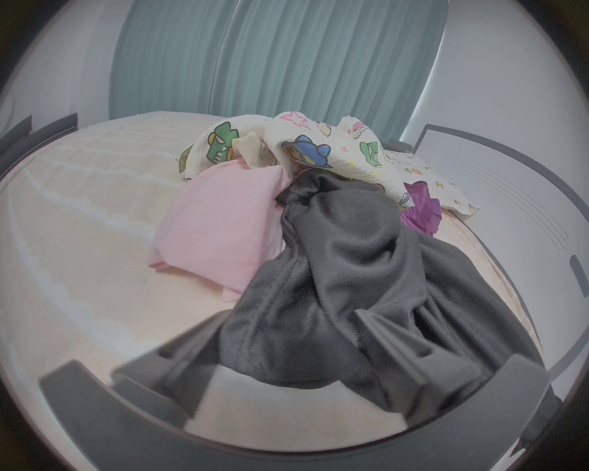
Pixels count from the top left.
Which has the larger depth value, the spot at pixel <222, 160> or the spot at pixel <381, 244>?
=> The spot at pixel <222, 160> lies farther out.
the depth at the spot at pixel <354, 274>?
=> 8.3 centimetres from the camera.
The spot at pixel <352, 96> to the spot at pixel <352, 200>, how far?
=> 148.2 centimetres
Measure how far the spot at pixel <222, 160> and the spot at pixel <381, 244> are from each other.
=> My estimate is 14.5 centimetres.
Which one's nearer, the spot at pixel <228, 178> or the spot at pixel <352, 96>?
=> Should be the spot at pixel <228, 178>.
